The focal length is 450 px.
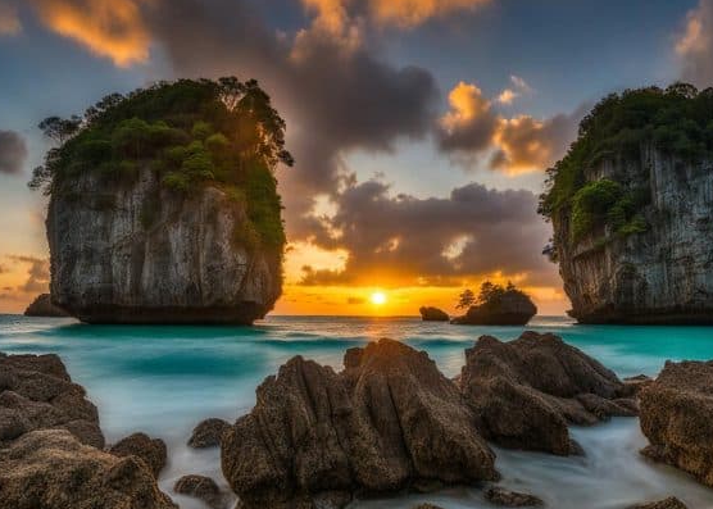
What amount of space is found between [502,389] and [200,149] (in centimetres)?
2744

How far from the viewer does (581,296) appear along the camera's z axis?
36.8 metres

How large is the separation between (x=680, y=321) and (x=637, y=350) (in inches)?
644

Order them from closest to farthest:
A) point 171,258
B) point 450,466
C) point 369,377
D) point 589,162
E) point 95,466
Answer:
1. point 95,466
2. point 450,466
3. point 369,377
4. point 171,258
5. point 589,162

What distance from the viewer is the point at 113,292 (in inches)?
1124

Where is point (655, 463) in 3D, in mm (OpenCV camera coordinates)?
(3620, 2530, 5513)

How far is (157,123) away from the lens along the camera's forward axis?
1211 inches

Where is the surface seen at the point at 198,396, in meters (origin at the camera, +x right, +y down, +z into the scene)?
(-3.34, 2.99, 9.48)

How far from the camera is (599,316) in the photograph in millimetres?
35134

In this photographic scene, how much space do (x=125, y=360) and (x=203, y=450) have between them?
10.3 m

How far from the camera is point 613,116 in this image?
3571 centimetres

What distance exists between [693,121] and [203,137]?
3404 centimetres

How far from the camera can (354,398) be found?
5.37 meters

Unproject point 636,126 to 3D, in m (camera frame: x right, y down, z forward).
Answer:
(21.33, -9.78, 34.45)

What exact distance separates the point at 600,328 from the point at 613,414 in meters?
29.5

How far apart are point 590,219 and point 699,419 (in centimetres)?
3164

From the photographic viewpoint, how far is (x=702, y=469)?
4.76 m

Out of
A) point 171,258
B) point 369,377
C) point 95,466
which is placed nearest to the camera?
point 95,466

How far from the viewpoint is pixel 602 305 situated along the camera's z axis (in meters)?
32.6

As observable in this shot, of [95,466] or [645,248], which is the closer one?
[95,466]

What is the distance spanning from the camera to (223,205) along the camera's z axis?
2850cm

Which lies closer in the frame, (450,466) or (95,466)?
(95,466)

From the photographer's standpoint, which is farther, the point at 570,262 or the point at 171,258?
the point at 570,262
